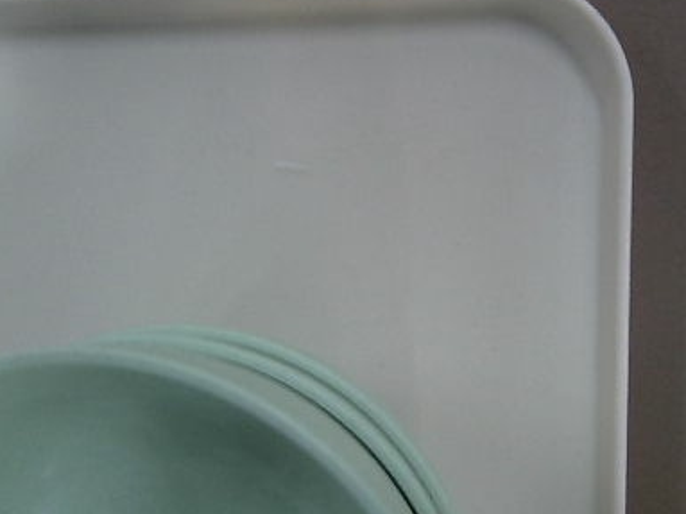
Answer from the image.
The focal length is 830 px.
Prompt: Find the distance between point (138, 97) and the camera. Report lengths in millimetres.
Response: ~239 mm

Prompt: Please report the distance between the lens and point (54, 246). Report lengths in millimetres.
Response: ~249 mm

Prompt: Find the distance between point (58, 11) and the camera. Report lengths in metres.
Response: ~0.238 m

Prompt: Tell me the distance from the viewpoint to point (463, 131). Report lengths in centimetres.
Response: ~22.3 cm

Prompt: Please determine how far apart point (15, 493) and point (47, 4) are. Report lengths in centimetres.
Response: ~13.3 cm

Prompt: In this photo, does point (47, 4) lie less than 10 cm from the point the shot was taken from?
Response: No

